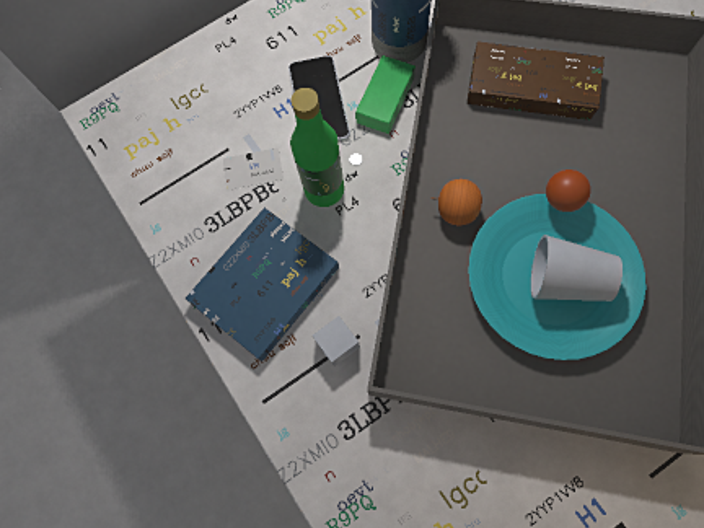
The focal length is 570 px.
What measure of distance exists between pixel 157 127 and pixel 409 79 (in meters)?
0.399

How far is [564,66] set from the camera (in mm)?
842

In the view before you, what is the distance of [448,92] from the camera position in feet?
2.912

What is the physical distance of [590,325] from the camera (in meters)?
0.761

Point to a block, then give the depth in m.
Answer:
(385, 95), 0.858 m

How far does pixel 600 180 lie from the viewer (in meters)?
0.832

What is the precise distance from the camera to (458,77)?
89.4 cm

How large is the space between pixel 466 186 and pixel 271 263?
0.285 meters

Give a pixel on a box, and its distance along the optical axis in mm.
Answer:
(263, 284), 783 mm

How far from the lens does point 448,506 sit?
71.5 centimetres

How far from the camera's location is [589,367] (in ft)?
2.472

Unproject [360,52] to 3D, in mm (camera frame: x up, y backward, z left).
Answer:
(338, -920, -15)

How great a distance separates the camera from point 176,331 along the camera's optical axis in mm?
1712

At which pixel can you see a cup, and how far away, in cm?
(574, 272), 70.9 cm

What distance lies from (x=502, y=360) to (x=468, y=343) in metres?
0.050

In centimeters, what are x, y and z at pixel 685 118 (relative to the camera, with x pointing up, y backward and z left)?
(21.7, -85.5, -49.6)

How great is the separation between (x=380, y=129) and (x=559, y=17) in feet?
1.038
